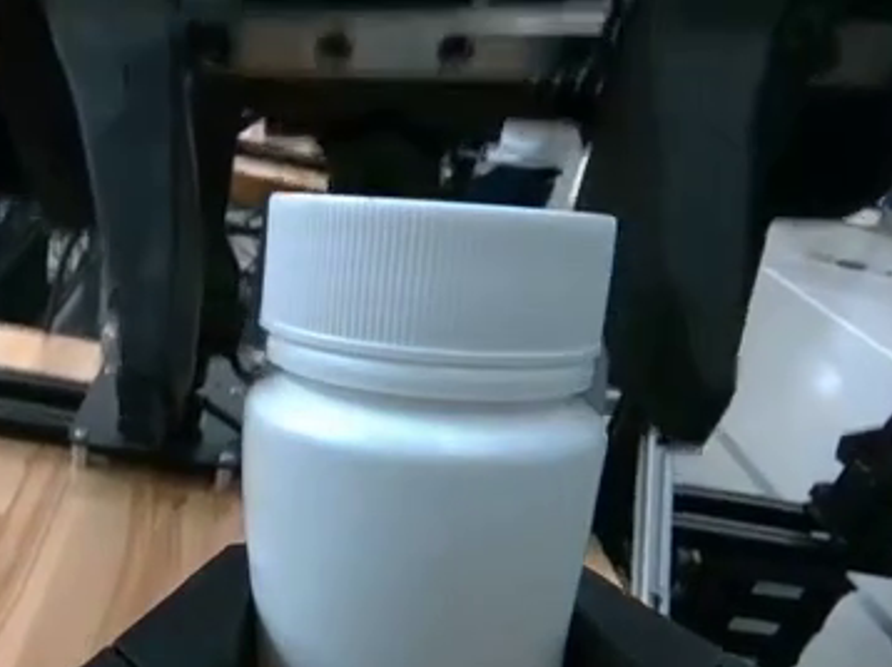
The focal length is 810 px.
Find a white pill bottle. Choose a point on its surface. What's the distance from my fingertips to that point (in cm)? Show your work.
Where the fingertips would meet: at (404, 593), depth ≈ 11.0 cm
White pill bottle: at (419, 431), depth ≈ 7.3 cm
Forward = object depth - fingertip depth = 7.3 - 11.0 = -3.7 cm
Right of the fingertips ≈ -0.2 cm
Down from the fingertips ≈ -2.1 cm
Straight-line distance = √(forward² + right² + down²) = √((-3.7)² + (-0.2)² + (-2.1)²) = 4.3 cm
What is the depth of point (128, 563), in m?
0.524
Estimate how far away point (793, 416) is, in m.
3.079
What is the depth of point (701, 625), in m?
0.723
